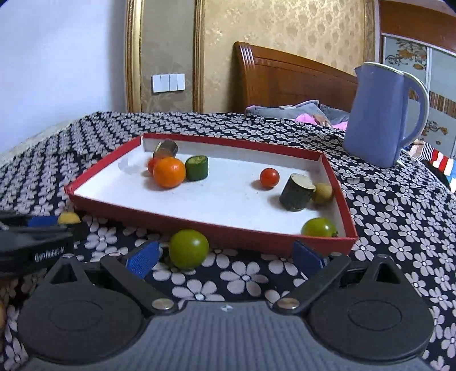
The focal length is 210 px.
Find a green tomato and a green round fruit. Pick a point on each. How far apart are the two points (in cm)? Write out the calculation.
Green tomato: at (319, 227), depth ≈ 18.1 cm
Green round fruit: at (188, 248), depth ≈ 16.1 cm
Gap in the image plane ≈ 11.5 cm
Depth gap = 18.1 − 16.1 = 2.0 cm
Total distance = √(gap in the image plane² + depth gap²) = √(11.5² + 2.0²) = 11.7 cm
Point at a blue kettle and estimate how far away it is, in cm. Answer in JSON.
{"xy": [379, 114], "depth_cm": 35.7}
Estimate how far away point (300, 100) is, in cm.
142.0
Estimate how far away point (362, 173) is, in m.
0.35
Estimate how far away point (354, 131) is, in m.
0.42
